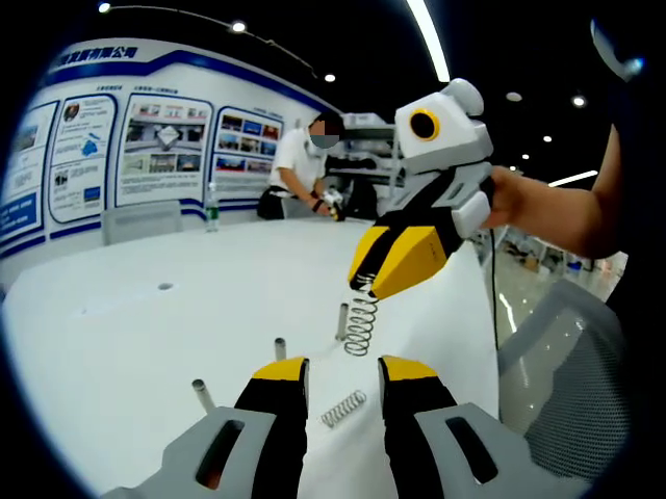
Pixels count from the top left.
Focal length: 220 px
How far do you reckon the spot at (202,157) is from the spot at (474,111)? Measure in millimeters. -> 2387 mm
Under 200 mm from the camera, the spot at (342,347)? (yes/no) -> no
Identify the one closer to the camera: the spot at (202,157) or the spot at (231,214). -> the spot at (202,157)
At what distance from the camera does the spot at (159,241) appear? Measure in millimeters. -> 667 mm
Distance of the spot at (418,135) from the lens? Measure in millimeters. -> 153 mm
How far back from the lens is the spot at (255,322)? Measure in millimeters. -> 318 mm
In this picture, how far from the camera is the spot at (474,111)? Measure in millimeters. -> 127 mm
